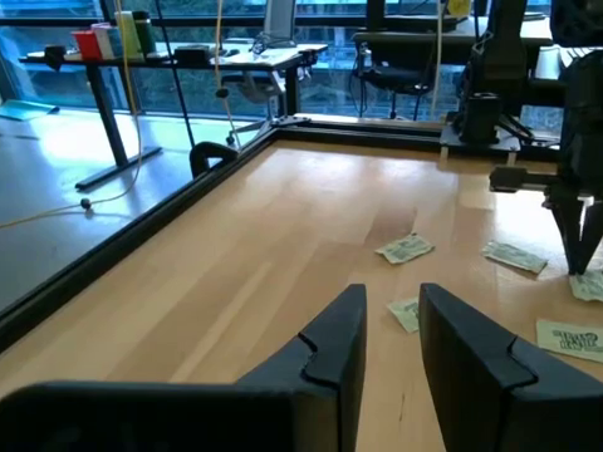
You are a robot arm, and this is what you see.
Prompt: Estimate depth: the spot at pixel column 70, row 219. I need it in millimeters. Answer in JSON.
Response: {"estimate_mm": 2029}

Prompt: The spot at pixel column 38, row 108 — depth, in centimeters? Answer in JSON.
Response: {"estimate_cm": 342.9}

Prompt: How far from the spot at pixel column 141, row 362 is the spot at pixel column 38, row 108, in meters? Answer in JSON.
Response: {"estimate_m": 3.824}

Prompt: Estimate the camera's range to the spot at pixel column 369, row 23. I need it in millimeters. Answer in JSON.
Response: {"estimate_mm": 889}

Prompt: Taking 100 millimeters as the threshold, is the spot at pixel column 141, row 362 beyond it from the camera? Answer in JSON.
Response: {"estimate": true}

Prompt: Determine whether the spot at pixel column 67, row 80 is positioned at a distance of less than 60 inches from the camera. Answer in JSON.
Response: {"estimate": false}

